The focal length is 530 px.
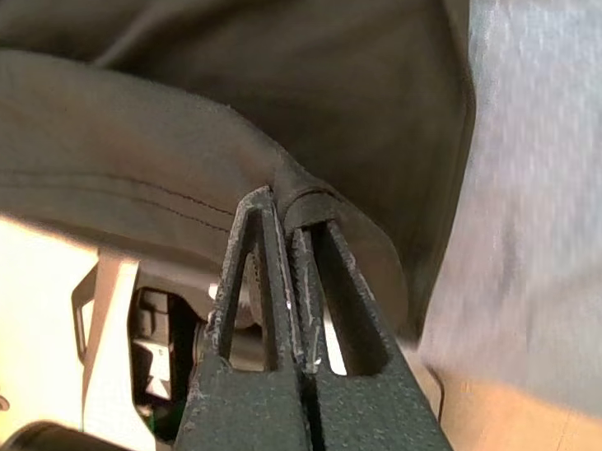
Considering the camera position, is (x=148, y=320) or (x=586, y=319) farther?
(x=148, y=320)

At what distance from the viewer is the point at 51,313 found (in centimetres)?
126.5

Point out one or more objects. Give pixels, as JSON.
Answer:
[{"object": "garment", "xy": [105, 136]}]

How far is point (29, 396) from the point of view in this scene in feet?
4.56

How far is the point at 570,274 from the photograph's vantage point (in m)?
0.24

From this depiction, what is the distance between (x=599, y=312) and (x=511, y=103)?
3.81 inches

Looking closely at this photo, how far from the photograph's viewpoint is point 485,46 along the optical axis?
0.22m

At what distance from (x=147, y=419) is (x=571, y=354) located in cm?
78.3

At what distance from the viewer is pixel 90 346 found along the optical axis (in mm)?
869

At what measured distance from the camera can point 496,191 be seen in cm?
23.7

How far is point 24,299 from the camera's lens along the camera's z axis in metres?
1.28

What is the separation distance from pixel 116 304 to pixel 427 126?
672mm

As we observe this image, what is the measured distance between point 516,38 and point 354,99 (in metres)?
0.07

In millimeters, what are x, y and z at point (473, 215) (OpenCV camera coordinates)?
(73, -5, 239)

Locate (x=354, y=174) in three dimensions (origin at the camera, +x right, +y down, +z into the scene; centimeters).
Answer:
(2.1, -2.1, 22.2)

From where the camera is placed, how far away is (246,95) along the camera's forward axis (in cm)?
21.8

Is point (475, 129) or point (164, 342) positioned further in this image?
point (164, 342)

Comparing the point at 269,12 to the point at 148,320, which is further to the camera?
the point at 148,320
